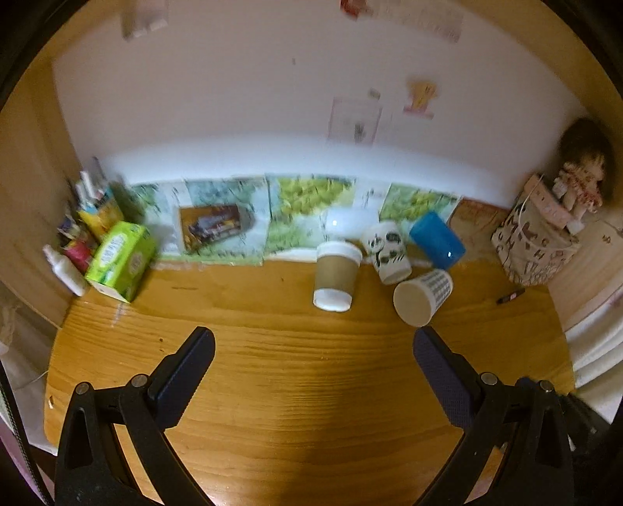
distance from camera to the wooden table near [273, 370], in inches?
Estimated at 11.3 in.
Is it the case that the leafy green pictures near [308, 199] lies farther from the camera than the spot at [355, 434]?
yes
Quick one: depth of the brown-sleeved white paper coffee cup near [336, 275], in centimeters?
Looks like 33.9 cm.
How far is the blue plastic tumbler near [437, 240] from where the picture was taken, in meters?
0.388 m or so.
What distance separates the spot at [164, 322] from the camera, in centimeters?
Around 30.8 cm.
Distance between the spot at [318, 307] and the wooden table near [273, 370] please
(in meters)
~0.113 m
